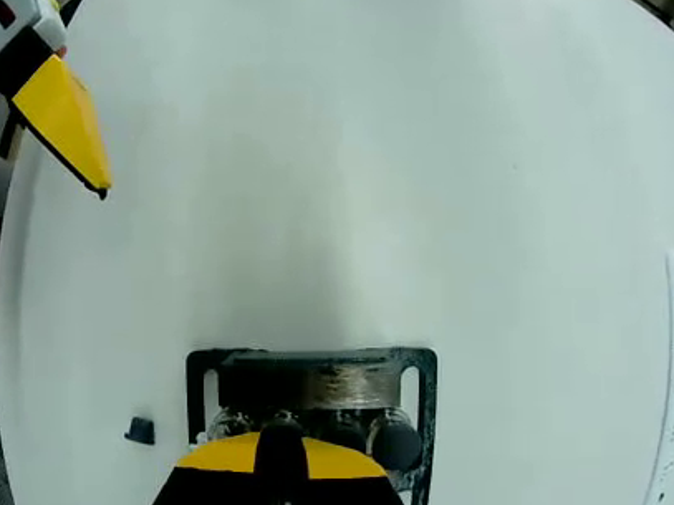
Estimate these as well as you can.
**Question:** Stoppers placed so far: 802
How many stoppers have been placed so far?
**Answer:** So far, 802 stoppers have been placed.

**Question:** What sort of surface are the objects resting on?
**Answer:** A plain whitish tabletop

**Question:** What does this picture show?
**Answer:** A gripper with yellow and black fingers is held over a dark rack of clear, dark-topped containers, with a small dark piece lying nearby.

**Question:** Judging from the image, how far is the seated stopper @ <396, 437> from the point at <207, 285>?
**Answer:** 0.131 m.

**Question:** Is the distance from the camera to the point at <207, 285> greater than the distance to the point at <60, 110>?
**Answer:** Yes.

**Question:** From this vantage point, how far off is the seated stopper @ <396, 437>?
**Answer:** 0.119 m.

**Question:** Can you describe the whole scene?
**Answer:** A wrist camera looks down on a mostly bare, pale surface. At the bottom, a yellow and black gripper partly covers a dark rack holding clear containers with dark tops, and a small dark piece lies to the left of it. Another yellow and black pointed tool reaches in from the upper left.

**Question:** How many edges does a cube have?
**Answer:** A cube has 12 edges.

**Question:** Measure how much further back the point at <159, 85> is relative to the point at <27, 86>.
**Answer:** 0.149 m.

